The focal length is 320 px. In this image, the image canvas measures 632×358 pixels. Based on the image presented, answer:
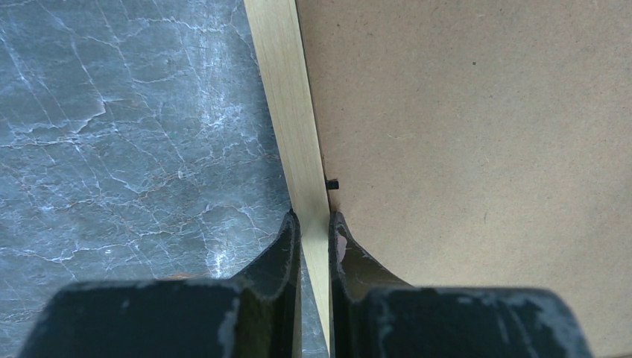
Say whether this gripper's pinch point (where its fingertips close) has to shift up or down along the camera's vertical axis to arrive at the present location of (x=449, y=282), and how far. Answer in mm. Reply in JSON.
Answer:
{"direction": "down", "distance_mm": 41}

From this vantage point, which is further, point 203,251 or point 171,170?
point 203,251

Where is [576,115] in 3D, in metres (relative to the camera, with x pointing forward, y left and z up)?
(0.140, -0.112, 0.028)

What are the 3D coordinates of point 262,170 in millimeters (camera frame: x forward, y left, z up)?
(143, 26, 4)

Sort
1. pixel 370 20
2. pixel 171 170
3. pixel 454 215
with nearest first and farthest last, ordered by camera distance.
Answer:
pixel 370 20 → pixel 171 170 → pixel 454 215

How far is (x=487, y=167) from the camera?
0.482 ft

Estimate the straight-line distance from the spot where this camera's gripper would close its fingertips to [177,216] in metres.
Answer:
0.066

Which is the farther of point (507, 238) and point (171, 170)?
point (507, 238)

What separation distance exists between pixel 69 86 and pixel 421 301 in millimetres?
141

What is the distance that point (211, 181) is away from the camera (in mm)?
143

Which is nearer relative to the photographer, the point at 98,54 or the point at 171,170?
the point at 98,54

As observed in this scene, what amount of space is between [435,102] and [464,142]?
0.080 ft

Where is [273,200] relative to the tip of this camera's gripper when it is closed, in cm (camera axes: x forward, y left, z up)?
(0.2, 2.1, 0.9)

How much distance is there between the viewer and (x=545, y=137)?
0.468 ft

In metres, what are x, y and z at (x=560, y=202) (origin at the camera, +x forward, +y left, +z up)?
(0.163, -0.123, -0.012)

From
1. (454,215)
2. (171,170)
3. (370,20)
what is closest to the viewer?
(370,20)

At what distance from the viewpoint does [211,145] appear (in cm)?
13.4

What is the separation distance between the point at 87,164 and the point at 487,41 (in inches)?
6.56

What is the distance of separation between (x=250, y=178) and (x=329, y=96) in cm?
5.1

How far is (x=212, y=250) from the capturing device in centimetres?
16.4

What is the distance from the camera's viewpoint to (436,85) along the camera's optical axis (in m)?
0.125

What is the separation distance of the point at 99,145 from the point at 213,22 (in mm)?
69

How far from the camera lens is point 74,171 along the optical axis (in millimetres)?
134

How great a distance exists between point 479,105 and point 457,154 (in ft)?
0.074

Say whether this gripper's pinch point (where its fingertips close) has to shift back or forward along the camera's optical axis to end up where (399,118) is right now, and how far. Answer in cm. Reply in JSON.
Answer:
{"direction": "back", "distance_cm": 1.8}

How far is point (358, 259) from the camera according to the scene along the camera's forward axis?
0.090 m

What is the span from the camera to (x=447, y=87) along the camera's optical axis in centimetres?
12.6
